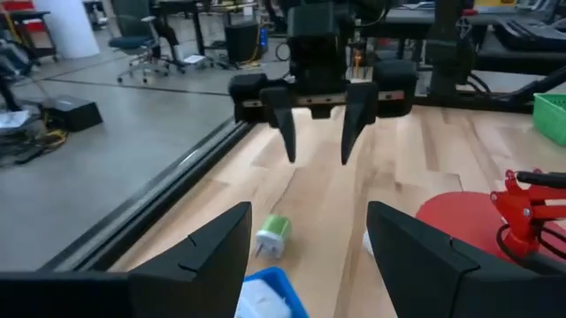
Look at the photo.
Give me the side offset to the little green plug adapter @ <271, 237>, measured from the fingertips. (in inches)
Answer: Probably 0.9 inches left.
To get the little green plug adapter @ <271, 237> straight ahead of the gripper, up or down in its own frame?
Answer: It's down in the gripper's frame.
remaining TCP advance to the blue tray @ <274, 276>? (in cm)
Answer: That'd be 6.8 centimetres.
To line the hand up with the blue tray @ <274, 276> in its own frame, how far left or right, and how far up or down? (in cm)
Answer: Go 1.8 centimetres left and 9.3 centimetres down.
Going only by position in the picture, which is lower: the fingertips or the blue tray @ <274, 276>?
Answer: The blue tray @ <274, 276> is lower in the picture.
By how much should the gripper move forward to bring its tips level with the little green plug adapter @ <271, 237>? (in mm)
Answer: 141 millimetres from the fingertips.
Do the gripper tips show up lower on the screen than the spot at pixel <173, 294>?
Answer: No.
